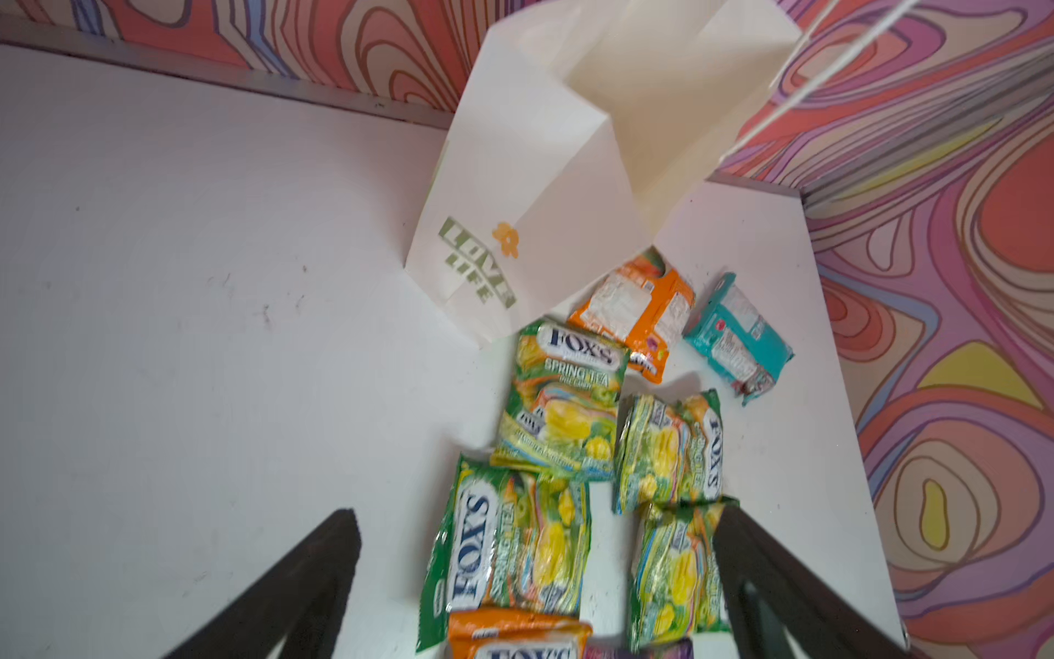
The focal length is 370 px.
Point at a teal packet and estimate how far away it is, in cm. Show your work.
Position in the image: (733, 337)
Opposite edges: (707, 303), (776, 381)
Span in pixels = √((776 − 707)² + (381 − 303)²) = 104 px
True span ≈ 13.9 cm
Depth = focal length × true span / span in pixels = 370 × 13.9 / 104 = 49.5 cm
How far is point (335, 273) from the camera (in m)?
0.349
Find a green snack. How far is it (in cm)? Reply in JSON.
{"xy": [675, 588], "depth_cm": 37.5}
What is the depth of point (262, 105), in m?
0.356
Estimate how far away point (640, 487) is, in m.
0.397
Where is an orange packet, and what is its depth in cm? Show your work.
Position in the image: (638, 307)
Opposite edges: (620, 342), (673, 269)
Span in pixels = √((673 − 620)² + (342 − 269)²) = 90 px
True span ≈ 11.3 cm
Depth = focal length × true span / span in pixels = 370 × 11.3 / 90 = 46.5 cm
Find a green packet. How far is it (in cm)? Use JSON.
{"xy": [510, 550], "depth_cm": 32.4}
